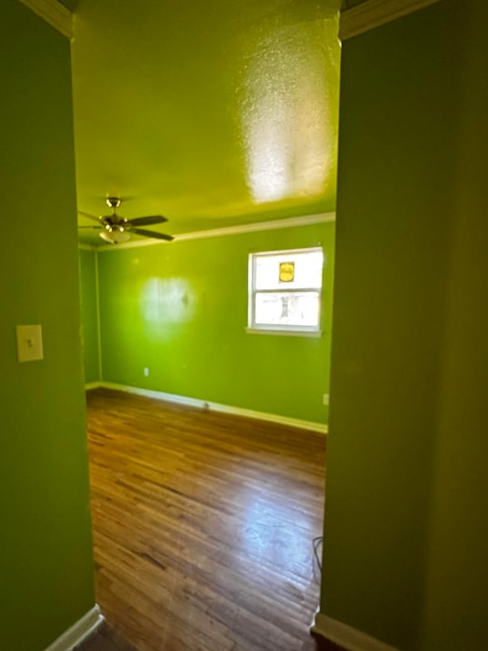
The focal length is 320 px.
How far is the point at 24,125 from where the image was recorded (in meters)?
1.12

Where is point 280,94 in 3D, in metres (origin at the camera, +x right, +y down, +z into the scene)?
(0.19, -1.20, 1.75)

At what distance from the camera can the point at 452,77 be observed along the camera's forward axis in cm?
107

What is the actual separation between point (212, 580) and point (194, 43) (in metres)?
2.52

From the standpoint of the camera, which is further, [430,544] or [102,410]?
[102,410]

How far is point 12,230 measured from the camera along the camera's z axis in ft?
3.54

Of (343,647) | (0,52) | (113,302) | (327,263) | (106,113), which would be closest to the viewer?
(0,52)

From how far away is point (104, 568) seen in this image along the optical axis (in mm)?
1632

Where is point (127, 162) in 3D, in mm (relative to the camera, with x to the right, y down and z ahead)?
(-888, -1234, 2505)

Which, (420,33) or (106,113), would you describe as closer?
(420,33)

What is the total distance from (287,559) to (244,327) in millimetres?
2830

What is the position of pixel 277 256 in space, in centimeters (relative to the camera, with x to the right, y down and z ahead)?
(42, -84, 407)

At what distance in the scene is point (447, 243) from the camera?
1.08 meters

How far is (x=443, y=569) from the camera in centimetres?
109

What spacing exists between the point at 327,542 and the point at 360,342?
87cm

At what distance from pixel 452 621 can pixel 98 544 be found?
1803 millimetres

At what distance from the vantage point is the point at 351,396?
4.10ft

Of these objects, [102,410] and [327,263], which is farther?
[102,410]

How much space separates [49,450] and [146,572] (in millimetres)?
977

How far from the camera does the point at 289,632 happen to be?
1303 mm

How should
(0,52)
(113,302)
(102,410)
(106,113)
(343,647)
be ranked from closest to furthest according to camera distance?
(0,52)
(343,647)
(106,113)
(102,410)
(113,302)

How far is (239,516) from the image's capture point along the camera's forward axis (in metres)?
2.10

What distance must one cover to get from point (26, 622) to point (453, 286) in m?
1.93
